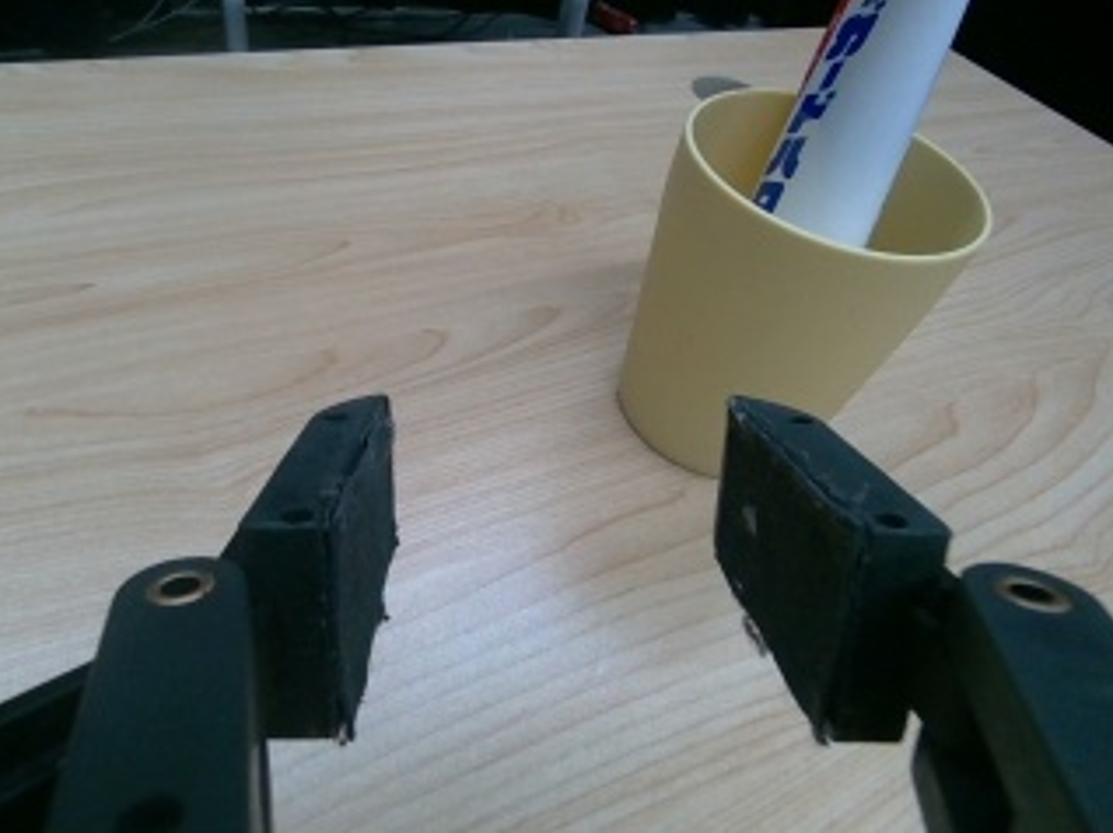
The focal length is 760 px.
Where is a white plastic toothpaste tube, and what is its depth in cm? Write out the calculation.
Pixel: (890, 33)
Edge pixels: (807, 78), (916, 124)
Apparent span = √((916 − 807)² + (124 − 78)²) = 118 px
Actual span ≈ 3.3 cm
Distance from the camera = focal length × actual span / apparent span = 760 × 3.3 / 118 = 21.3 cm
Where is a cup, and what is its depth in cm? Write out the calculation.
Pixel: (778, 313)
Edge pixels: (653, 251), (904, 338)
Apparent span = √((904 − 653)² + (338 − 251)²) = 266 px
Actual span ≈ 7.2 cm
Distance from the camera = focal length × actual span / apparent span = 760 × 7.2 / 266 = 20.6 cm
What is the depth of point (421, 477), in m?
0.243
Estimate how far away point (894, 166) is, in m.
0.209
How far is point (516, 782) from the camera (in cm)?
18.7
